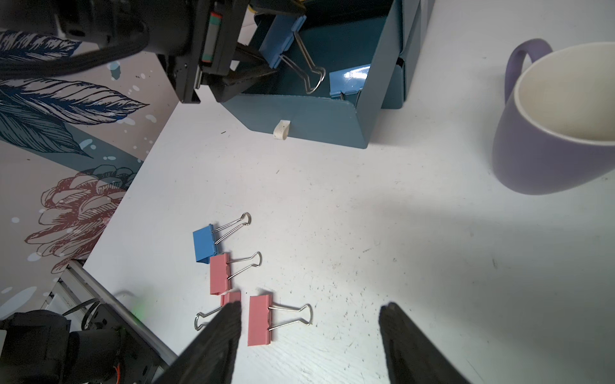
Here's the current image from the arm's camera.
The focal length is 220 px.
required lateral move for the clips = Left.
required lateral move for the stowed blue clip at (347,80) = Right.
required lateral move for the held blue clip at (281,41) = Left.
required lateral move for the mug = Right.
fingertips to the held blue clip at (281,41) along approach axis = 18.1 centimetres.
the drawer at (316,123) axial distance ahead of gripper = 16.6 centimetres.
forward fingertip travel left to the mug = 9.7 centimetres.
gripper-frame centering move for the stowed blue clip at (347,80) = Right: 4.4 centimetres, up: 8.2 centimetres.
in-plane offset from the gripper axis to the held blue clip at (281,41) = Left: 2.8 centimetres, up: 11.5 centimetres.
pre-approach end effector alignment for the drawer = Right: 0.7 centimetres, up: 4.6 centimetres.
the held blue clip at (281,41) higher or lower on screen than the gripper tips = Higher.
